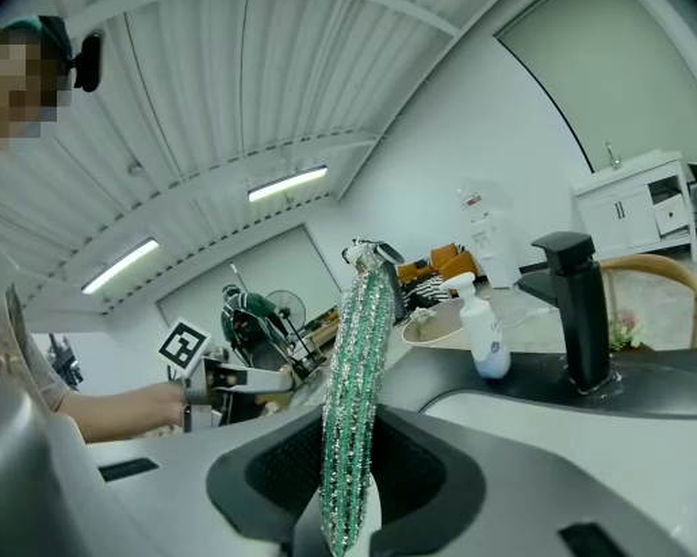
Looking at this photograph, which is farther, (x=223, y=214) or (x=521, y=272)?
(x=223, y=214)

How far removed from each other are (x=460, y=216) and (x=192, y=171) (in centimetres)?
339.5

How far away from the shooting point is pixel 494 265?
7.080ft

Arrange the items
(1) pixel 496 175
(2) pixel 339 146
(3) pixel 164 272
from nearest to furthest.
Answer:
(1) pixel 496 175, (2) pixel 339 146, (3) pixel 164 272

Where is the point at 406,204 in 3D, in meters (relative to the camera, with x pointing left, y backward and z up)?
(-0.989, -3.385, 1.285)

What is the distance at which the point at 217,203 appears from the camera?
265.5cm

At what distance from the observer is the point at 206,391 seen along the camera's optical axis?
201mm

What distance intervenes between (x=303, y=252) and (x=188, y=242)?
2.267m

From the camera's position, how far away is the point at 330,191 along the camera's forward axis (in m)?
4.585

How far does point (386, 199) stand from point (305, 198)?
1725mm

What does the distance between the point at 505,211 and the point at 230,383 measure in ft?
9.663

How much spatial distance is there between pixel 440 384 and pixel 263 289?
4163 mm

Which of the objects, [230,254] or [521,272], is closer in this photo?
[521,272]

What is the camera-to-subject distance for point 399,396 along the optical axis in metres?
0.353

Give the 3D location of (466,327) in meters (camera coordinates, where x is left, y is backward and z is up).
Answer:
(-0.172, -0.265, -0.069)

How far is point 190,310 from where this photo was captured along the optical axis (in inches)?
133.02

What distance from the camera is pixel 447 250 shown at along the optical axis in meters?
2.959

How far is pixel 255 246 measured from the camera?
4.068 meters

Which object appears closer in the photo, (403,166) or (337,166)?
(403,166)

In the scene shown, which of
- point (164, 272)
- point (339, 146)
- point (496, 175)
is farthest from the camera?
point (164, 272)

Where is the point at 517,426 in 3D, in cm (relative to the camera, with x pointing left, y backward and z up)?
(-21.3, -16.8, -17.9)

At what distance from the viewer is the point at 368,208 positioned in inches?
165.80

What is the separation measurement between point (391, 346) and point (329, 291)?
7.717 feet
